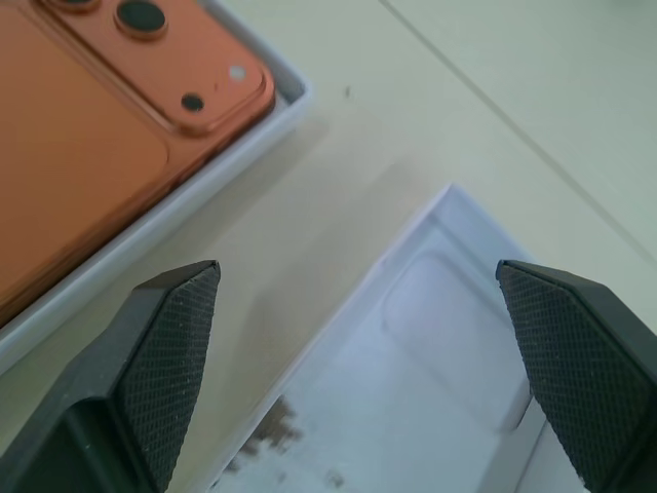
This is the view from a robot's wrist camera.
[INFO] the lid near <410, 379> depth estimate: 0.15 m.
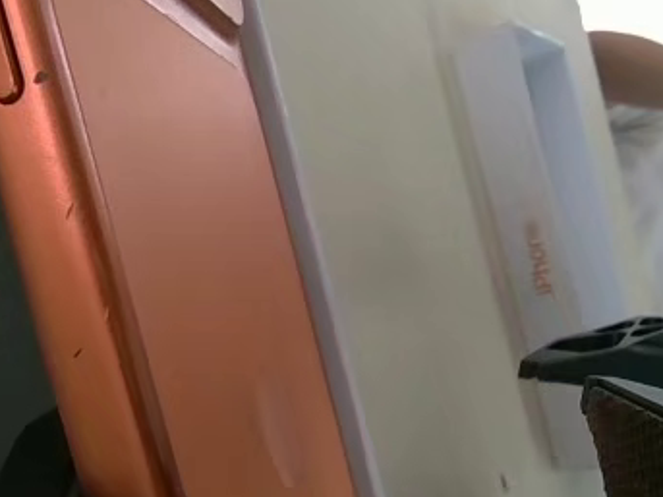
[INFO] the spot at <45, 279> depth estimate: 0.07 m.
